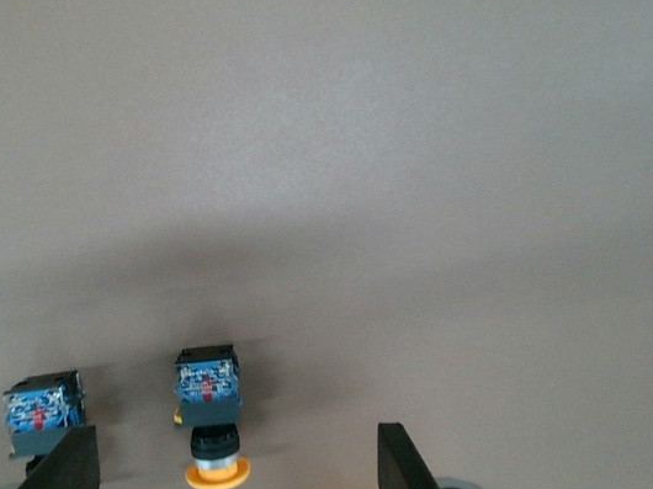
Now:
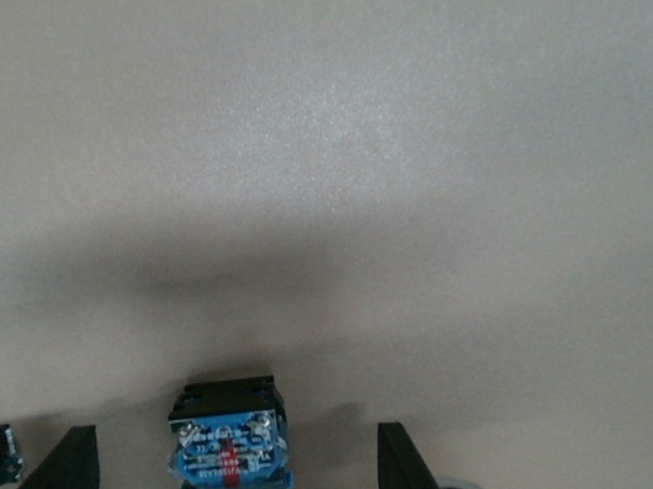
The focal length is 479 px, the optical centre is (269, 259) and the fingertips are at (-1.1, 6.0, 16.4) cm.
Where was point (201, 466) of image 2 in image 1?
[191, 389]
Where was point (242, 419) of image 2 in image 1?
[214, 364]
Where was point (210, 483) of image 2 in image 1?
[196, 399]
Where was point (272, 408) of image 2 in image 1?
[231, 359]
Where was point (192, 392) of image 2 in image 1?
[187, 352]
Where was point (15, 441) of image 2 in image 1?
[80, 381]
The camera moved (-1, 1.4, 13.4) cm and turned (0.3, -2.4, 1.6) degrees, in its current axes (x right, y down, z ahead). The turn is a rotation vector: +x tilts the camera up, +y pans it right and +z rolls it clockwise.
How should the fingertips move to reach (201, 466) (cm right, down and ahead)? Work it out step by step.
In image 1: (191, 389)
Lens distortion: small
With the camera's turn undone = (191, 389) rotated by (-0.3, 2.4, -1.6) degrees = (215, 393)
Parallax in y = 393 − 466 = -73 px
Pixels from centre = 393 − 259 = 134 px
Depth = (focal length × move down − pixels from centre × move ahead) ÷ parallax = (479 × 1.4 − 134 × 13.4) ÷ (-73) = (670.6 − 1795.6) ÷ (-73) = -1125 ÷ (-73) = 15.4 cm
Right of the camera = (x − centre x) × depth ÷ focal length = (201 − 269) × 15.4 ÷ 479 = -2.2 cm
Down from the camera = (y − centre y) × depth ÷ focal length = (466 − 259) × 15.4 ÷ 479 = 6.7 cm
From the fingertips = (right, down, depth) − fingertips = (-2.2, 6.7, 15.4) − (-1.1, 6.0, 16.4) = (-1.1, 0.7, -1.0) cm
Is that point where the fingertips would close? yes
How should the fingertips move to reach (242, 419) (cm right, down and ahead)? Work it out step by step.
In image 1: (214, 364)
Lens distortion: small
With the camera's turn undone = (214, 364) rotated by (-0.3, 2.4, -1.6) degrees = (237, 367)
Parallax in y = 367 − 419 = -52 px
Pixels from centre = 367 − 259 = 108 px
Depth = (focal length × move down − pixels from centre × move ahead) ÷ parallax = (479 × 1.4 − 108 × 13.4) ÷ (-52) = (670.6 − 1447.2) ÷ (-52) = -776.6 ÷ (-52) = 14.9 cm
Right of the camera = (x − centre x) × depth ÷ focal length = (242 − 269) × 14.9 ÷ 479 = -0.8 cm
Down from the camera = (y − centre y) × depth ÷ focal length = (419 − 259) × 14.9 ÷ 479 = 5.0 cm
From the fingertips = (right, down, depth) − fingertips = (-0.8, 5.0, 14.9) − (-1.1, 6.0, 16.4) = (0.3, -1.0, -1.5) cm
Is that point where the fingertips would close? maybe
